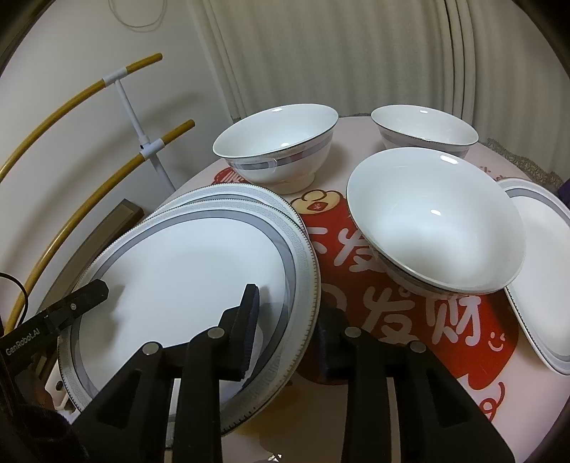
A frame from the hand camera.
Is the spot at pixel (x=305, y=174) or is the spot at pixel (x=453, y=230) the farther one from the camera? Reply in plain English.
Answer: Farther: the spot at pixel (x=305, y=174)
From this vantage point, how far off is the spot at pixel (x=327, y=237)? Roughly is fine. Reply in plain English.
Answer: Maybe 18 cm.
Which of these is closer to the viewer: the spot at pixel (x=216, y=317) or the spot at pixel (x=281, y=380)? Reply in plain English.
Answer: The nearer one is the spot at pixel (x=281, y=380).
